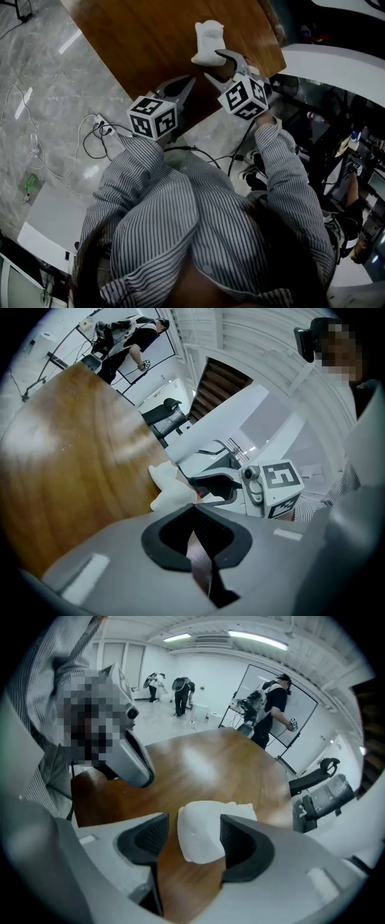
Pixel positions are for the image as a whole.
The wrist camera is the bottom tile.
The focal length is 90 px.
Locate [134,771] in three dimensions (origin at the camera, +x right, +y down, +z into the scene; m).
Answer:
(-0.064, 0.001, 0.089)

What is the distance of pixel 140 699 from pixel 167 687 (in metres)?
1.332

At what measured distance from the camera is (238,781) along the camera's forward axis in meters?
0.282

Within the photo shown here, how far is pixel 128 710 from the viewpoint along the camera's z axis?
0.119m

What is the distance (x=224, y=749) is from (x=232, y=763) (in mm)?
91

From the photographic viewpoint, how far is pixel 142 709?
2.644m

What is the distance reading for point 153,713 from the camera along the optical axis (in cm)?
255.6

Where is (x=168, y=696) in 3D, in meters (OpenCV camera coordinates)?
(-1.108, -3.327, 3.385)

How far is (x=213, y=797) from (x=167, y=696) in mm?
4777

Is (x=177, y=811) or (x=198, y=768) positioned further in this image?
(x=198, y=768)

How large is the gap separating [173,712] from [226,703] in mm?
1913

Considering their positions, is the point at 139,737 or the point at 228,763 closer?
the point at 228,763

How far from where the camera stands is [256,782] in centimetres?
30.5

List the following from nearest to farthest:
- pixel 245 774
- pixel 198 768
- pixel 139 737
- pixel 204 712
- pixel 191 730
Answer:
pixel 198 768 → pixel 245 774 → pixel 139 737 → pixel 191 730 → pixel 204 712

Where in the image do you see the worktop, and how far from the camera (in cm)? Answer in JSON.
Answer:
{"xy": [205, 765], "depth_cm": 28.6}

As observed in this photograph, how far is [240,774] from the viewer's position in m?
0.312

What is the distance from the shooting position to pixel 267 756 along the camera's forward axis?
1.866ft

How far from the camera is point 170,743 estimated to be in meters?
0.316
